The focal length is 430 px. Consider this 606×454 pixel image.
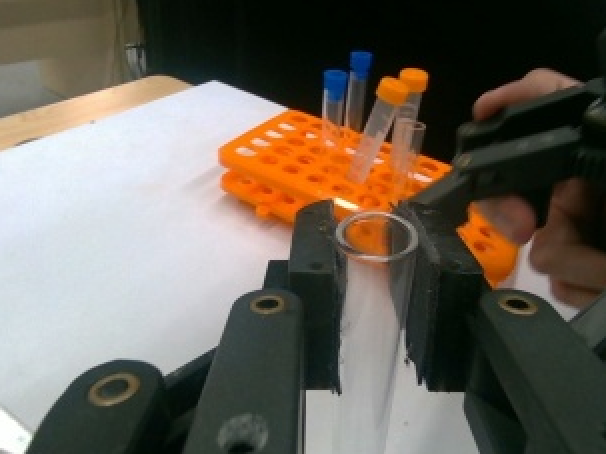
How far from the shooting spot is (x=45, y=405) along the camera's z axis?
0.222 metres

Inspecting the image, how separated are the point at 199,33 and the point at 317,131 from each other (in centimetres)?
113.0

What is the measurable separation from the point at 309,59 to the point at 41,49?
0.958 meters

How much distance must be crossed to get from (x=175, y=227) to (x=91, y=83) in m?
1.721

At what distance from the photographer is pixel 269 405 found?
51mm

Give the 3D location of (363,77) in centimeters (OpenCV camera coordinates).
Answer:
(4.8, -12.0, 34.4)

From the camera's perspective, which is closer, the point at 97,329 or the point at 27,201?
the point at 97,329

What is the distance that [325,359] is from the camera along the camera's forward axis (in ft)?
0.265

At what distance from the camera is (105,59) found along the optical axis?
167.9 centimetres

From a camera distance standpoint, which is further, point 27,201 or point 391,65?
point 391,65

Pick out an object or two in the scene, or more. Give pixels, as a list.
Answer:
- clear glass tube (377, 293)

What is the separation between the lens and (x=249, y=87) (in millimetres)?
1404

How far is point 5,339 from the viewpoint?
0.248 m

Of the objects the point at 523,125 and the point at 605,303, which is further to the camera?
the point at 523,125

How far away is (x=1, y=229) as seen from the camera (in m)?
0.320

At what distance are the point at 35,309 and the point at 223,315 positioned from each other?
0.112 metres

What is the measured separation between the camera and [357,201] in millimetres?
320

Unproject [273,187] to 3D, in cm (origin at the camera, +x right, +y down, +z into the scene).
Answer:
(-2.3, -3.1, 34.2)
